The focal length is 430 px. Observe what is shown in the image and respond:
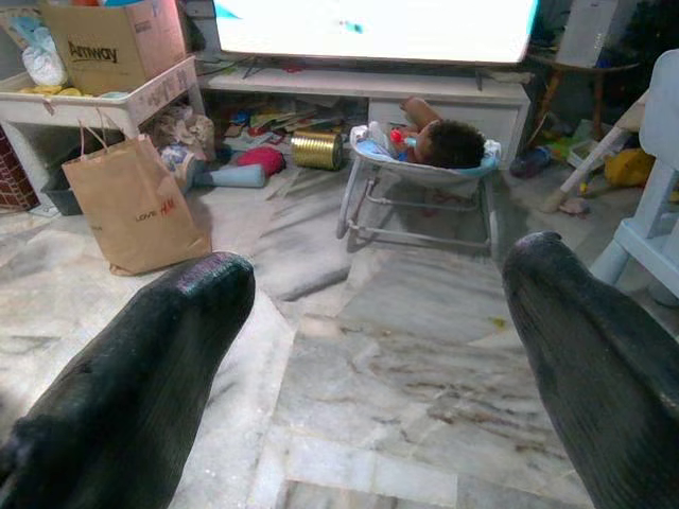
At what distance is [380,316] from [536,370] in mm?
993

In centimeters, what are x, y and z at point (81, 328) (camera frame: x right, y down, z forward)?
(-63.7, 19.4, 105.6)

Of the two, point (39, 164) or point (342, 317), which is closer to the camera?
point (342, 317)

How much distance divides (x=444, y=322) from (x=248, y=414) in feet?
1.634

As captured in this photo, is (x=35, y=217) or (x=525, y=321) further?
(x=35, y=217)

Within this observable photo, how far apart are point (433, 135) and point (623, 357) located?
103.9 centimetres

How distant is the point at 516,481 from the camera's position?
30.61 inches

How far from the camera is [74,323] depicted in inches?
42.07

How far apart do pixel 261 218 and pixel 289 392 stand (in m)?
0.644

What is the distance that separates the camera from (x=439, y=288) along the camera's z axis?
114.4 cm

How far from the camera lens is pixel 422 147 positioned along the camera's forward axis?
1.072 metres

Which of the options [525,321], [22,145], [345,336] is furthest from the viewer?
[22,145]

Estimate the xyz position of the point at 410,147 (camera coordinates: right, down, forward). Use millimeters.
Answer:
(184, -268, 1146)

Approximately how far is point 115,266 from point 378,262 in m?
0.735

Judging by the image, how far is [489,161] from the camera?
1036 millimetres

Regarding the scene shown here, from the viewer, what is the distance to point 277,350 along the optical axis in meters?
0.999

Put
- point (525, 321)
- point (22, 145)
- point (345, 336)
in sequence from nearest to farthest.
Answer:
point (525, 321) < point (345, 336) < point (22, 145)

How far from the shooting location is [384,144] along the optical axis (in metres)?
1.231

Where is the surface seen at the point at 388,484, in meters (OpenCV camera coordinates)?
(0.087, 0.424, 0.777)

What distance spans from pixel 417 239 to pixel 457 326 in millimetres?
345

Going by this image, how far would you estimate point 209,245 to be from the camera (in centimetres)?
126.5

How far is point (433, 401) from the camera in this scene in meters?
0.897

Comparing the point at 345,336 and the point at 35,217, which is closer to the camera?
the point at 345,336
